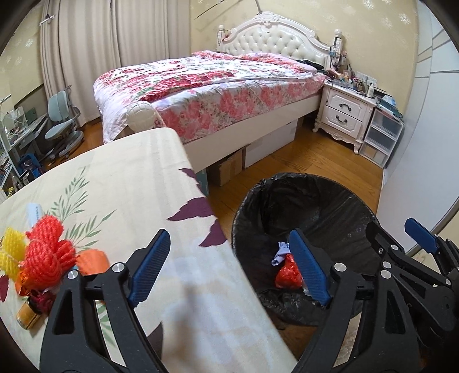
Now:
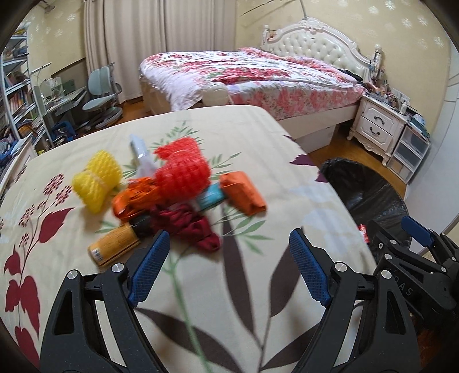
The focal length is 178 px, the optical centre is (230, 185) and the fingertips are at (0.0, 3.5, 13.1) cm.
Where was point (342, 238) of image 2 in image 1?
[228, 337]
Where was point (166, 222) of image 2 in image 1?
[40, 306]
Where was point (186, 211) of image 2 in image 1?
[48, 299]
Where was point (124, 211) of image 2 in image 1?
[21, 291]
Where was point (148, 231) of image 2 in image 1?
[38, 309]
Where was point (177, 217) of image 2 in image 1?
[43, 304]
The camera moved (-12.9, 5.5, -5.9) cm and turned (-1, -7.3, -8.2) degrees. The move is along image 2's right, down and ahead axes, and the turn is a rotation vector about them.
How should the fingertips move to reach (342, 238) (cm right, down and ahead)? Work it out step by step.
Match in image 1: (228, 337)
Lens distortion: too large to triangulate
Estimated depth ≈ 15.8 cm
Right of the camera ≈ 12.2 cm
Down from the camera ≈ 5.8 cm
From the fingertips = (right, down, depth) - fingertips = (12.2, 5.8, 15.8) - (0.0, 3.5, 13.1) = (12.2, 2.3, 2.7) cm
If I closed now, would that point be between the fingertips? no
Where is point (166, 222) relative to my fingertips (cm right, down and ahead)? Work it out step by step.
Match in image 1: (40, 306)
Lens distortion: too large to triangulate
Estimated depth ≈ 13.8 cm
Right of the camera ≈ -5.3 cm
Down from the camera ≈ 3.0 cm
From the fingertips = (right, down, depth) - fingertips = (-5.3, 3.0, 13.8) - (0.0, 3.5, 13.1) = (-5.3, -0.5, 0.7) cm
If I closed now, would that point be between the fingertips? no
